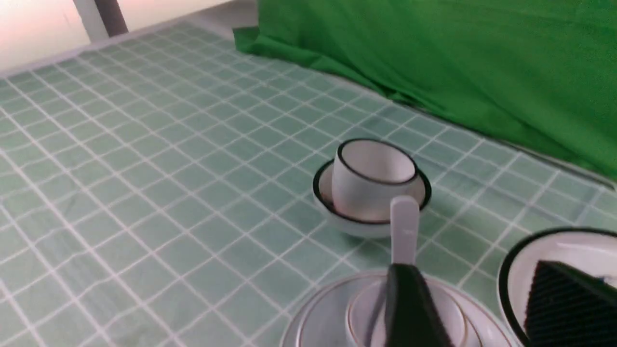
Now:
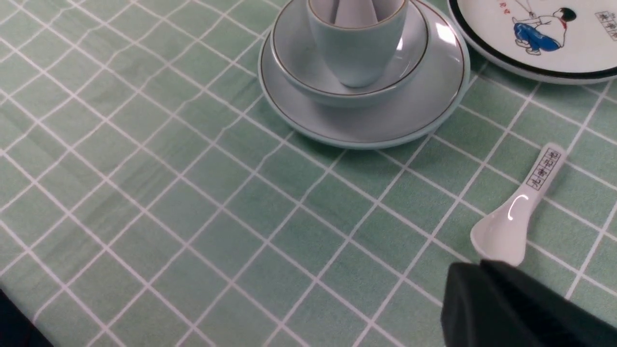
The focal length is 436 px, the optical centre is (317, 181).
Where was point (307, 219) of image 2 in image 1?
out of view
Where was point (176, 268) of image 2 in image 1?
out of view
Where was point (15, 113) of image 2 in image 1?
out of view
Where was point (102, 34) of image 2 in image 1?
[109, 289]
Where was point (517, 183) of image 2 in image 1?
out of view
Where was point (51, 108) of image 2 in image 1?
out of view
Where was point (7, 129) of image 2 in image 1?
out of view
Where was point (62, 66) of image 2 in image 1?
[53, 326]
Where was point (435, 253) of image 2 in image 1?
out of view
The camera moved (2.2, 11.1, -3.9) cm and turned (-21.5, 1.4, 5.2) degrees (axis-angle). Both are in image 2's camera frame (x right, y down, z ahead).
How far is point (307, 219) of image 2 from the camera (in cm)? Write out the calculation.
In image 1: out of view, so can't triangulate
Depth by eye ~ 34.0 cm
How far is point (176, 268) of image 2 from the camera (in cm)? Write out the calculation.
In image 1: out of view, so can't triangulate
Depth by eye ~ 33.0 cm
